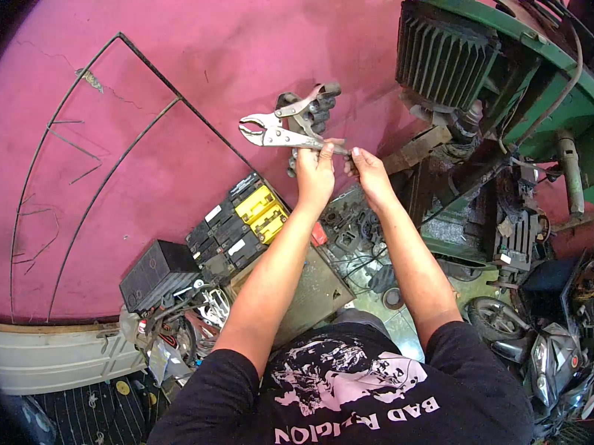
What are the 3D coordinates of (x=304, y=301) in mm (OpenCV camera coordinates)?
(22, 257, 714)

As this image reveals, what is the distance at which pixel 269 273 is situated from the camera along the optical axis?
0.365 metres

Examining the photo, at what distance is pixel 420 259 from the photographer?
14.25 inches

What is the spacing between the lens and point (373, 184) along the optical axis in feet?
1.311

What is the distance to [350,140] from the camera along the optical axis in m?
0.954

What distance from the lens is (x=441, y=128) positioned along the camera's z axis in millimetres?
986

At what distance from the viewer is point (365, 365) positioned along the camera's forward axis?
12.03 inches

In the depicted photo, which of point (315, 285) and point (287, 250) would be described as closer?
point (287, 250)

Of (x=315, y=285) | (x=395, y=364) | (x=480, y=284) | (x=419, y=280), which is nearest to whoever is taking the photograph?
(x=395, y=364)

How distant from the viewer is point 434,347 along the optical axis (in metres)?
0.272

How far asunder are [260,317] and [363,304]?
46.79 inches

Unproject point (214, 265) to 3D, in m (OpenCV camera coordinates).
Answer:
(-0.262, 0.135, 0.682)

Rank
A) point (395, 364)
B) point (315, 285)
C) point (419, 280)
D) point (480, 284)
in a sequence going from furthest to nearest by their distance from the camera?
point (480, 284)
point (315, 285)
point (419, 280)
point (395, 364)

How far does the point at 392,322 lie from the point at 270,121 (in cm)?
137.5

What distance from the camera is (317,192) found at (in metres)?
0.385

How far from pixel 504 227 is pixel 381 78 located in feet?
2.508

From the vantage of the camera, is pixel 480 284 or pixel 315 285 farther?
pixel 480 284

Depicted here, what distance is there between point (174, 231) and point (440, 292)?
788mm

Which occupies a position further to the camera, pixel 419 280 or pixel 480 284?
pixel 480 284

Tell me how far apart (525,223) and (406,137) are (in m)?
0.941

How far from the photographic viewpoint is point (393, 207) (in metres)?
0.390

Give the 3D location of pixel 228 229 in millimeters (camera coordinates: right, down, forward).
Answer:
(-219, 22, 710)

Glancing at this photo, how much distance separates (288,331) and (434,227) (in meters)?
0.719
